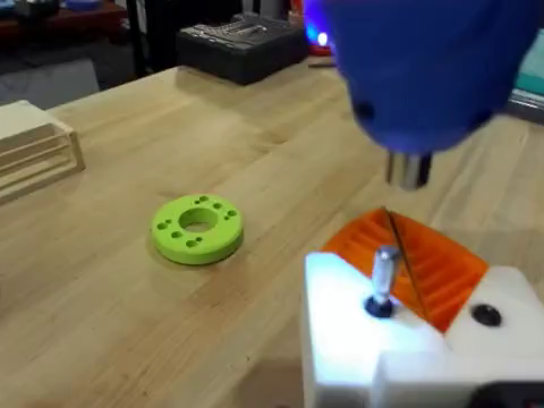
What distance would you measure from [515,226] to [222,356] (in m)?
0.36

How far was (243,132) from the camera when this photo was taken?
1.974ft

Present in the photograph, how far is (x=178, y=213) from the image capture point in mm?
414

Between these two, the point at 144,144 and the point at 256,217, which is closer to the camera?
the point at 256,217

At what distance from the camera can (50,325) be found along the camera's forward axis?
0.33 metres

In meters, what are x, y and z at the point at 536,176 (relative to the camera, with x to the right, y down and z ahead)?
(0.364, -0.038, 0.555)

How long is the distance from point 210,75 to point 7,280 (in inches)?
20.17

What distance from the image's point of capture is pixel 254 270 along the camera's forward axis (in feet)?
1.27

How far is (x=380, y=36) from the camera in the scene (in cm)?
8.0

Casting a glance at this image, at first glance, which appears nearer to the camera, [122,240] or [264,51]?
[122,240]

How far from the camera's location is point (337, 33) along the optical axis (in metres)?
0.09

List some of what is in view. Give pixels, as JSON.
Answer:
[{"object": "holder", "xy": [438, 351]}]

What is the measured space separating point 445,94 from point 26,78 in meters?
1.59

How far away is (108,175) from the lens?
19.54 inches

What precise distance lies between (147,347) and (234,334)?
0.07m

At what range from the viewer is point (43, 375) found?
0.30 m

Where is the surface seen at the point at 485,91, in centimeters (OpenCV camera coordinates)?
(4.5, -2.3, 8.5)

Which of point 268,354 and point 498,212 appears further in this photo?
point 498,212
